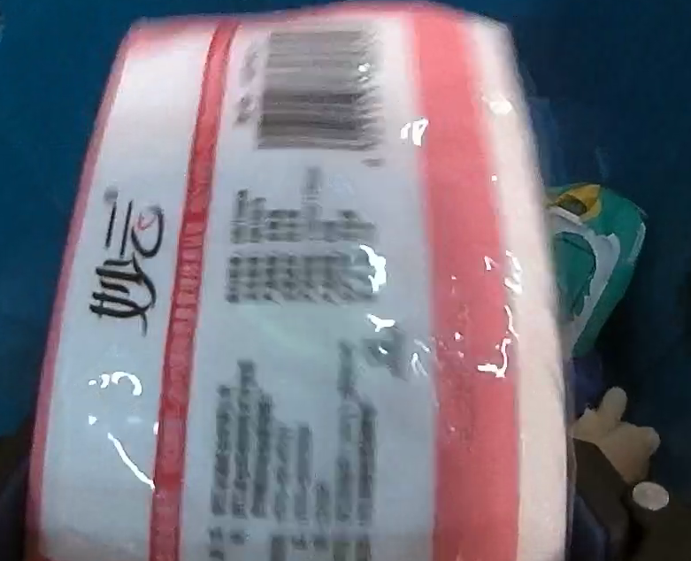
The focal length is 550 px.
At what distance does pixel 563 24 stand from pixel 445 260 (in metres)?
0.497

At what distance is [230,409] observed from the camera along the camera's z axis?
7.7 cm

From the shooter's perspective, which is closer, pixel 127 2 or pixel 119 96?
pixel 119 96

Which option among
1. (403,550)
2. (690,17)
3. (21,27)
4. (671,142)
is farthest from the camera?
(671,142)

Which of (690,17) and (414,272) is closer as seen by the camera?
(414,272)

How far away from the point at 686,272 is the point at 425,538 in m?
0.295

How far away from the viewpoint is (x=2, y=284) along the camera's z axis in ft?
0.655

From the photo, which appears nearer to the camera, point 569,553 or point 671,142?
point 569,553

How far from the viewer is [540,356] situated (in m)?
0.081

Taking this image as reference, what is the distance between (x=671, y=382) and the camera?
0.287 metres

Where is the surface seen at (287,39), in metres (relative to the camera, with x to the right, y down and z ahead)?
(-0.010, -0.046, 0.097)

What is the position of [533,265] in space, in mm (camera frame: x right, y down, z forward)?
(31, -2, 85)

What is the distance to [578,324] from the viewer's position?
0.344m

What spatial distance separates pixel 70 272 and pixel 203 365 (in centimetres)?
3.0

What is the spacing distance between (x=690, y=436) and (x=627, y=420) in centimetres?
6.9

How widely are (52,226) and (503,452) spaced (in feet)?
0.761

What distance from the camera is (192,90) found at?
95 mm

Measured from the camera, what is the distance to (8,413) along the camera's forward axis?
0.657 ft

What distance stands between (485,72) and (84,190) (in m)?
0.078

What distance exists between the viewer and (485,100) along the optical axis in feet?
0.309

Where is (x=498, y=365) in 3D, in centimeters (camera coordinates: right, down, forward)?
(2.3, 1.3, 8.0)

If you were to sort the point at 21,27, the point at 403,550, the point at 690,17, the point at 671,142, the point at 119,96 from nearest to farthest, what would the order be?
the point at 403,550
the point at 119,96
the point at 21,27
the point at 690,17
the point at 671,142

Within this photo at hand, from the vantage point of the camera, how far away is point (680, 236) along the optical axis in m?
0.296
